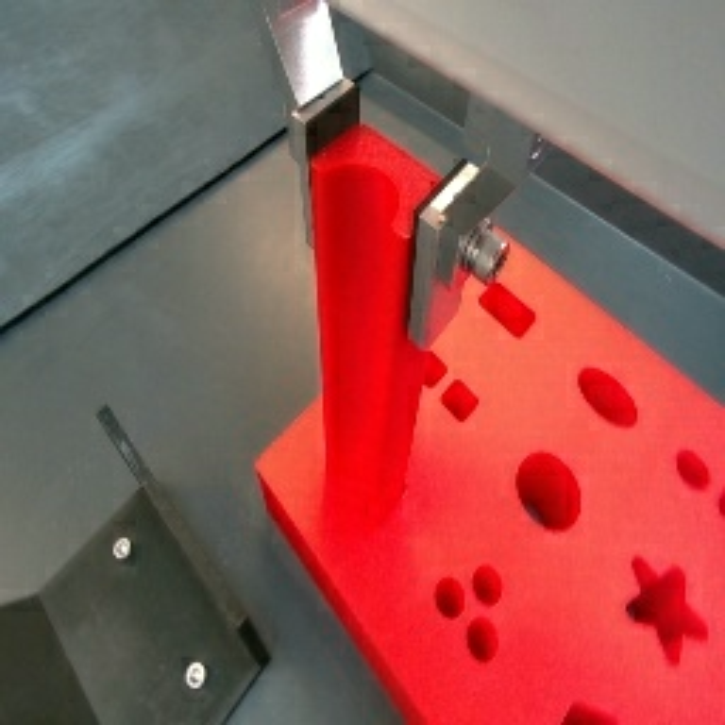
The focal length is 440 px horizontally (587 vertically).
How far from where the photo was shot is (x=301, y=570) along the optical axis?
269mm

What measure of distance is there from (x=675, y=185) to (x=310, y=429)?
0.698 ft

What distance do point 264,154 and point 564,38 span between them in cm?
42.8

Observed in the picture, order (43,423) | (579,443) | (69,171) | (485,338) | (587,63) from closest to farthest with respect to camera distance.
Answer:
(587,63) < (579,443) < (485,338) < (43,423) < (69,171)

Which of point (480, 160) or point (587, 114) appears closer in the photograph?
point (587, 114)

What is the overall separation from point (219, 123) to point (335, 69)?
35.3 cm

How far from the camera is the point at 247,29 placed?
0.450 meters

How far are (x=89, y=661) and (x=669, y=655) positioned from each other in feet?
0.983

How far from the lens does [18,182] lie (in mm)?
350

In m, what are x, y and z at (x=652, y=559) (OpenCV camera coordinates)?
(0.154, 0.077, 0.226)

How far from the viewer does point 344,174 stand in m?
0.125

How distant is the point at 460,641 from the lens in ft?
0.680

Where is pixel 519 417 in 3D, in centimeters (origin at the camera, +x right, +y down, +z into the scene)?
(9.9, 2.5, 26.3)

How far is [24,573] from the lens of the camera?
0.264 m

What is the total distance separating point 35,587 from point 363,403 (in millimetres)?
232

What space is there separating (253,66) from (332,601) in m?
0.399

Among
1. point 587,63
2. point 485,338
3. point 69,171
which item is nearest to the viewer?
point 587,63

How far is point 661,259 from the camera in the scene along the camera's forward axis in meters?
0.398

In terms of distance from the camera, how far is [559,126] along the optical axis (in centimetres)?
7.1

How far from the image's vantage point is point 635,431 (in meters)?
0.261

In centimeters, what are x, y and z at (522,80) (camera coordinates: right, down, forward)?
(2.8, -3.5, 7.3)

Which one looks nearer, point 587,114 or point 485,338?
point 587,114

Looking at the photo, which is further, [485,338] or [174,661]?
[485,338]
